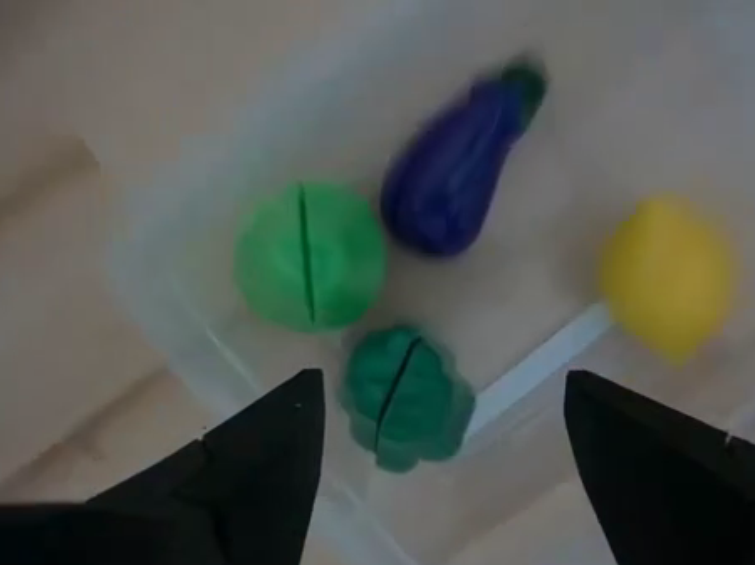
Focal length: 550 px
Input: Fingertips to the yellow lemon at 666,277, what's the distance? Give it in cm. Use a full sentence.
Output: The distance from the fingertips to the yellow lemon at 666,277 is 10.6 centimeters.
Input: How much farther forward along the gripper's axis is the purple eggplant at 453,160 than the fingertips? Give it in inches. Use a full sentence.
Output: Looking down the gripper's axis, the fingertips are behind the purple eggplant at 453,160 by 3.0 inches.
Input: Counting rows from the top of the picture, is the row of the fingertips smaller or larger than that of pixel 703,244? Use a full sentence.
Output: The row number is larger for the fingertips.
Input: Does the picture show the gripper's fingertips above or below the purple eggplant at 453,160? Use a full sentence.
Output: The gripper's fingertips appear below the purple eggplant at 453,160 in the picture.
